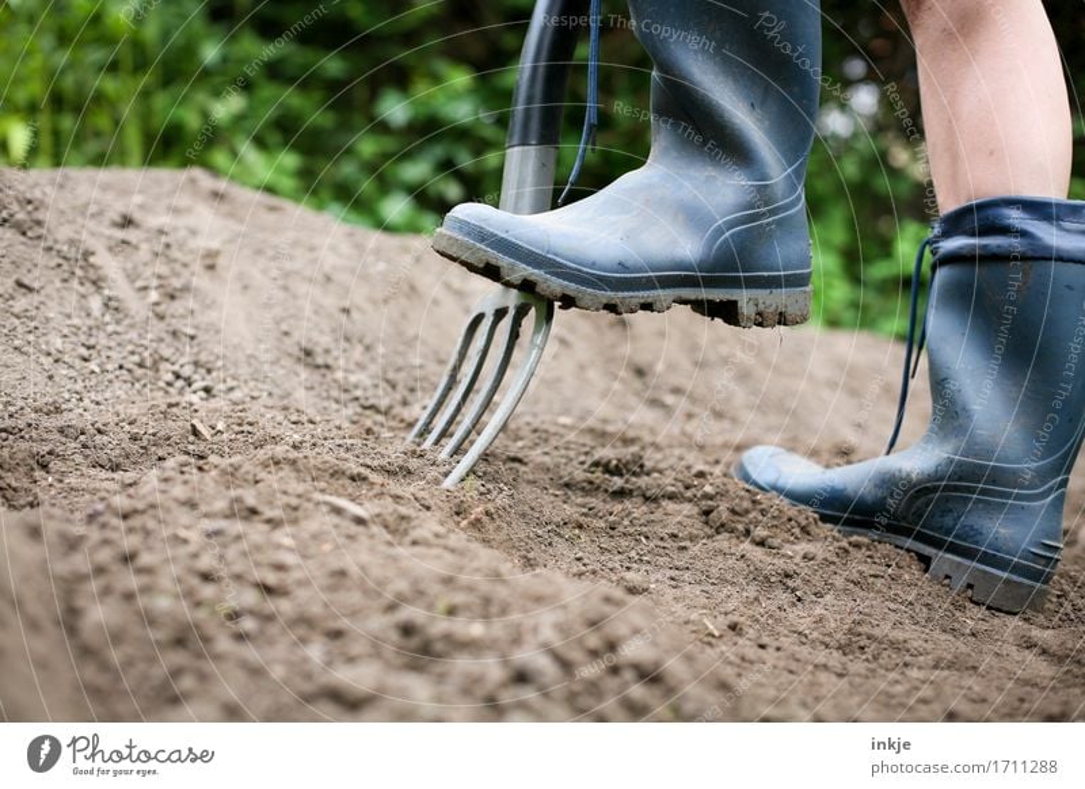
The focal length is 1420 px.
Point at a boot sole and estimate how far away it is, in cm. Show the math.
Pixel: (631, 302)
Endpoints: (433, 246), (807, 316)
Size in the image = √((807 - 433)² + (316 - 246)²) = 380 px
Physical size ≈ 28.2 cm
Depth = focal length × physical size / size in the image = 1420 × 28.2 / 380 = 105.4 cm
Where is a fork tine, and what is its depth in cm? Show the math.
Pixel: (513, 388)
Endpoints: (452, 487), (552, 302)
Size in the image = √((552 - 452)² + (487 - 302)²) = 210 px
Physical size ≈ 15.3 cm
Depth = focal length × physical size / size in the image = 1420 × 15.3 / 210 = 103.5 cm
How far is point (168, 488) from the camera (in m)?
0.880
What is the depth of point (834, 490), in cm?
114.3
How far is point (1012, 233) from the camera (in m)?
1.031
